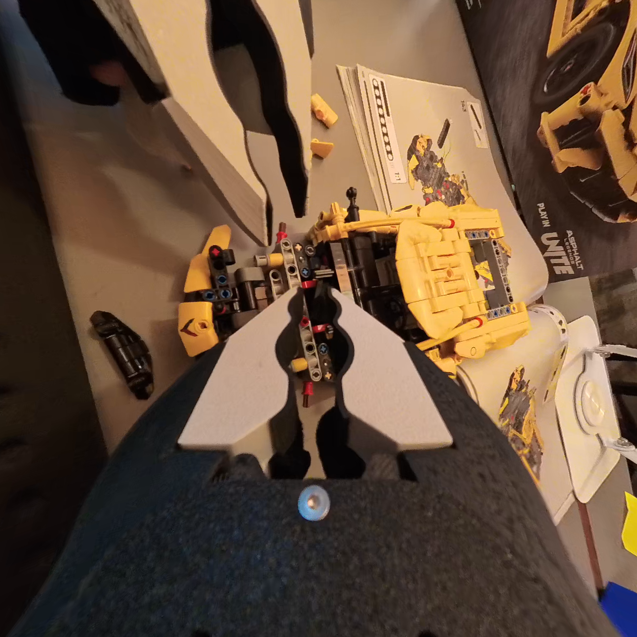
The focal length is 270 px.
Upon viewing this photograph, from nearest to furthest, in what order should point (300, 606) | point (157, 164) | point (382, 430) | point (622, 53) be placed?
point (300, 606) < point (382, 430) < point (157, 164) < point (622, 53)

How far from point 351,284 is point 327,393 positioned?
8.5cm

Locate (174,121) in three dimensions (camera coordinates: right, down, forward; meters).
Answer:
(-0.046, -0.063, 0.086)

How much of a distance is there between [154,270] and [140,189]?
47mm

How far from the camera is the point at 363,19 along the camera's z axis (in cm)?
24.9

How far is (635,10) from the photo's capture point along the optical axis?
23.1cm

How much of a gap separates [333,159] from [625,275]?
3.485 meters

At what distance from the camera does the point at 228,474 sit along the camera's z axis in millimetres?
62

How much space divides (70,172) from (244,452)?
17.2cm

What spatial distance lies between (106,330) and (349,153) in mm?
218

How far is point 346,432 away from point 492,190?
35.9 centimetres

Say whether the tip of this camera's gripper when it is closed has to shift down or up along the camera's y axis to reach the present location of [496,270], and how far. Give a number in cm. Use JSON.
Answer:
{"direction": "up", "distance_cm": 2.5}

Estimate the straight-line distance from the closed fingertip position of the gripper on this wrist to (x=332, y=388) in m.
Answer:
0.083

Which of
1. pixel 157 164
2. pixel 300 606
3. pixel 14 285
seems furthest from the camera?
pixel 157 164

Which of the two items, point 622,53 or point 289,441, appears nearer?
point 289,441

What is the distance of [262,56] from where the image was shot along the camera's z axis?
0.109m

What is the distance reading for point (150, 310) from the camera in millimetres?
150

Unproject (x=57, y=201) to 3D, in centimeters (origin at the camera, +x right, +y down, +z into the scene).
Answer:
(-13.2, -5.9, 13.6)

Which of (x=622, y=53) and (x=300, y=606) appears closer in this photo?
(x=300, y=606)

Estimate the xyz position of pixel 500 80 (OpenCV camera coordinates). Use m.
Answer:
(0.214, -0.280, 0.314)

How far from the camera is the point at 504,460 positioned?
0.196ft

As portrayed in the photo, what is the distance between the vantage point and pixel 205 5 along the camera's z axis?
8.2 cm

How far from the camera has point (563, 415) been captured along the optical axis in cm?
34.3

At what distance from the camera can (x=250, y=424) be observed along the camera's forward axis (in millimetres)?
68

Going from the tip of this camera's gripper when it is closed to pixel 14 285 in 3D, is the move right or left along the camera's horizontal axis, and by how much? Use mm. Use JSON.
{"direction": "left", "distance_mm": 128}

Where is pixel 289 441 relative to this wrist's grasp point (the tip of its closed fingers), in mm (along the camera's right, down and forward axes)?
(-8, 52, -73)

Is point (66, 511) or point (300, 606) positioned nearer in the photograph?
point (300, 606)
